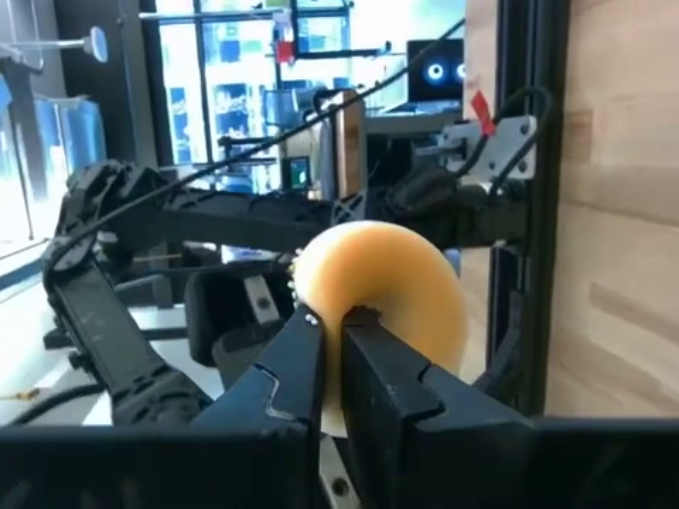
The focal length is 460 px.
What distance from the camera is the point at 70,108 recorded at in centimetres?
356.0

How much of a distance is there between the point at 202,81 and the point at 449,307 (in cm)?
404.7

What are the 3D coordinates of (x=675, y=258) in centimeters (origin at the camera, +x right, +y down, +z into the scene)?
(19.7, 0.2, 29.2)

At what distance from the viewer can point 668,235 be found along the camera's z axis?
0.297 metres

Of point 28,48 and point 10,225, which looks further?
point 28,48

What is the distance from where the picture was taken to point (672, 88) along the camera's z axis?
0.287m

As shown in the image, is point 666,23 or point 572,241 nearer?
point 666,23

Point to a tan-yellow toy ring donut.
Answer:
[388, 289]

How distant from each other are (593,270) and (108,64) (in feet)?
13.926

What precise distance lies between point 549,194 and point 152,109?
4.005 metres

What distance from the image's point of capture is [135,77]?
3.703 metres

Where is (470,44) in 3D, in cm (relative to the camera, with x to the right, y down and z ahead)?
(13.9, -22.5, 50.9)

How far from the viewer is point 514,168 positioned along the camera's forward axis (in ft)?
1.311

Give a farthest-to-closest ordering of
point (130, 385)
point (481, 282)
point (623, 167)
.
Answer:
point (481, 282), point (623, 167), point (130, 385)

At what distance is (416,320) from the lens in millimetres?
107

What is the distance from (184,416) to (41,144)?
151.07 inches

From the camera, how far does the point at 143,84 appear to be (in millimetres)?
3728

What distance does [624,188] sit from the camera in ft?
1.074
